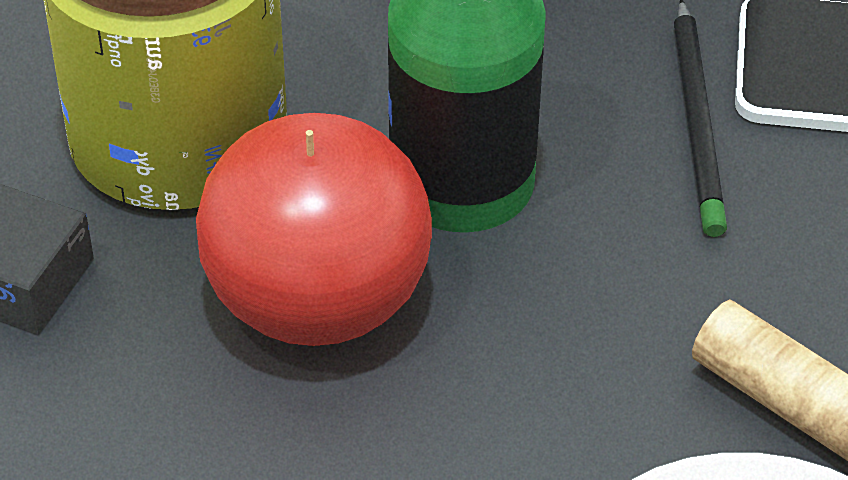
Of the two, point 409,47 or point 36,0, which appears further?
point 36,0

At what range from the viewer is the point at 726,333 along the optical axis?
735 millimetres

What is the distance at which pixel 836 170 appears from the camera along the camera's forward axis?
81.9cm

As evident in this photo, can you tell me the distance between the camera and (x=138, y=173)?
2.566 feet

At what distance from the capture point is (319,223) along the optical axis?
70.7 cm

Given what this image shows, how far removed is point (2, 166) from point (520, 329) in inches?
8.31

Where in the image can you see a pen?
[699,124]

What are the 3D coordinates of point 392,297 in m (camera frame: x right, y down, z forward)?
(-0.011, 0.020, 0.728)

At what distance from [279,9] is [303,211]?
100 millimetres

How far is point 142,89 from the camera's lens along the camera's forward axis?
74.9 cm

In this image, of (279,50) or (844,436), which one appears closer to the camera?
(844,436)

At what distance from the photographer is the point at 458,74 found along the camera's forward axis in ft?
2.41

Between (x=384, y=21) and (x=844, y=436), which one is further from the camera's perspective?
(x=384, y=21)

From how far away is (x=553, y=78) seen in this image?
0.85 meters

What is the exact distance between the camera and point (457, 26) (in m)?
0.73

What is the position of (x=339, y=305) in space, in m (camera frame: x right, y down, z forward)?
(-0.028, 0.022, 0.717)

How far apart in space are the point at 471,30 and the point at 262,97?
0.303ft

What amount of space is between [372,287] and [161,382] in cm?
8.8
